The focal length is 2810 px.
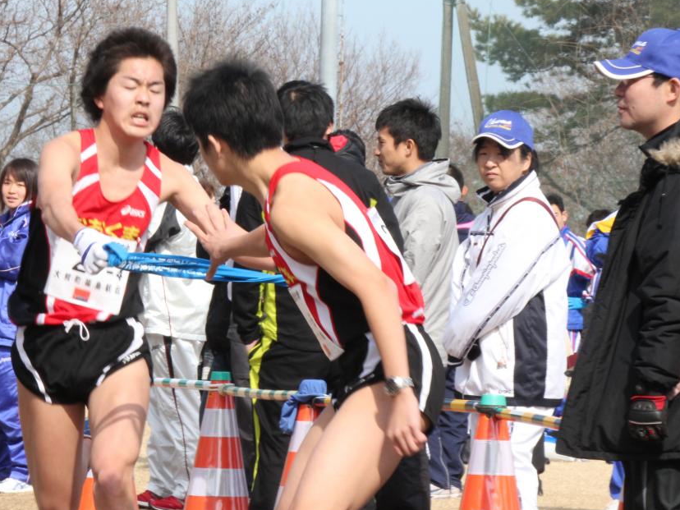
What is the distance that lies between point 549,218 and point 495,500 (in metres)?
2.57

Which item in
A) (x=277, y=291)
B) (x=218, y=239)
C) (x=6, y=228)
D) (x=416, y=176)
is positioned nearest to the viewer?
(x=218, y=239)

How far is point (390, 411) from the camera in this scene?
27.2 feet

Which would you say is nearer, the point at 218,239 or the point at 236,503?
the point at 218,239

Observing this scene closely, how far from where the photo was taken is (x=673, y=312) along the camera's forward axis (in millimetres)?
8490

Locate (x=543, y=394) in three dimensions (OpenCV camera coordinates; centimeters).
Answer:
(95, 65, 1313)

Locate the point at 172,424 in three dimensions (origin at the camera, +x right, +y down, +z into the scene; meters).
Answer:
(-1.07, 1.09, 18.04)

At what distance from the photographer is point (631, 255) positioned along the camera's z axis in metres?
9.00

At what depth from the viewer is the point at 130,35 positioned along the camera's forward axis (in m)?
11.2

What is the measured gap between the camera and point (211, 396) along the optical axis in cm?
1426

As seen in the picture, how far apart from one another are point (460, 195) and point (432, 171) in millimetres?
1155

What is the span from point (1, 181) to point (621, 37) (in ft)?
47.3

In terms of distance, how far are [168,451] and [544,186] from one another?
602 inches

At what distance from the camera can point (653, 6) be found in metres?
31.9

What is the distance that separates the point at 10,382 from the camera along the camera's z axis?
19.1 metres

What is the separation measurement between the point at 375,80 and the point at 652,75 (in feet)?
223

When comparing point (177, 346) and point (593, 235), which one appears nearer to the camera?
point (177, 346)

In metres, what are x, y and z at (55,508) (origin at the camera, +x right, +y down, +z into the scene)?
(-1.10, 0.98, 10.86)

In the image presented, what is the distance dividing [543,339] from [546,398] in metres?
0.29

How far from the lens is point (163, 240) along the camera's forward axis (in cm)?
1740

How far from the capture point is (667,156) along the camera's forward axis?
8836mm

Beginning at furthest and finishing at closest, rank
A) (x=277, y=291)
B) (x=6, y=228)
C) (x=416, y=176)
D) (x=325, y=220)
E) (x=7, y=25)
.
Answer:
1. (x=7, y=25)
2. (x=6, y=228)
3. (x=416, y=176)
4. (x=277, y=291)
5. (x=325, y=220)
